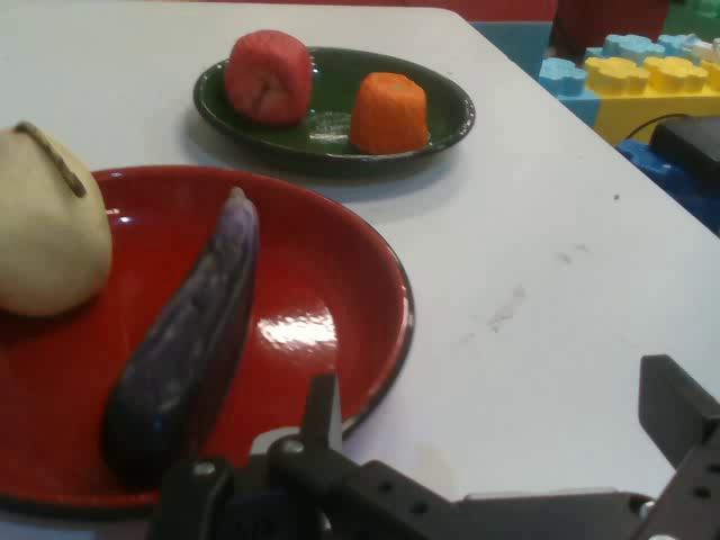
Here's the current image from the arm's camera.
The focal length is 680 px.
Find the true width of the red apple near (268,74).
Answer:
6.8 centimetres
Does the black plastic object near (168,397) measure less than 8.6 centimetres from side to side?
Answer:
yes
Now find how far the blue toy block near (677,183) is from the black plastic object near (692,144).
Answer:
6.2 centimetres
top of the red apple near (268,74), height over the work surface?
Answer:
6.4 centimetres
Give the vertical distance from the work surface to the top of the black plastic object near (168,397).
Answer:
4.1 centimetres
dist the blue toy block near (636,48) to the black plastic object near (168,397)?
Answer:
156.0 centimetres
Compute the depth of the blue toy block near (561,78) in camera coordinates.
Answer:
134.5 centimetres
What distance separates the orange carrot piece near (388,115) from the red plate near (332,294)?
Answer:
18.7 centimetres
